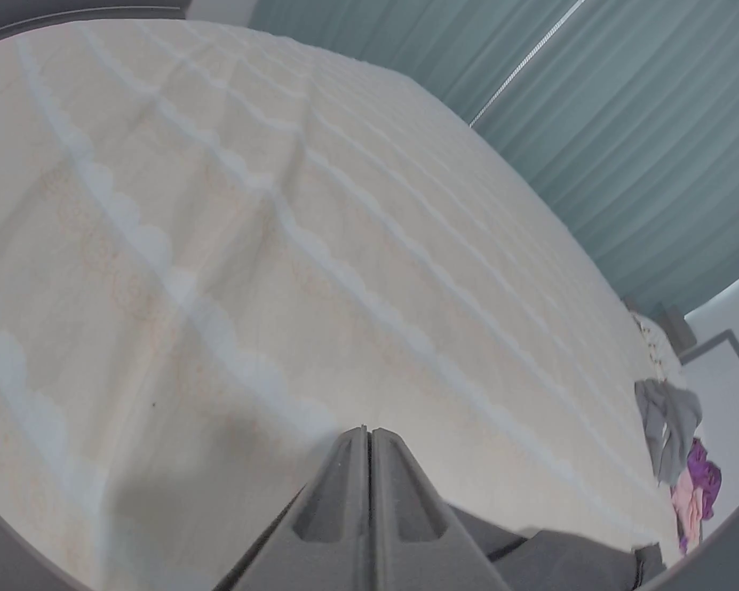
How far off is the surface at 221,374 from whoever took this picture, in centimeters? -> Roughly 9.9 centimeters
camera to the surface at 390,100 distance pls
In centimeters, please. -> Roughly 48.6 centimeters
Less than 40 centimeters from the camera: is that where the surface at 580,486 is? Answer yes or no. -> Yes
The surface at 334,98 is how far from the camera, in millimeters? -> Roughly 324 millimeters
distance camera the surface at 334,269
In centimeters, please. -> Roughly 16.1 centimeters
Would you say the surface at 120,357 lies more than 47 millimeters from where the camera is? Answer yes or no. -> Yes
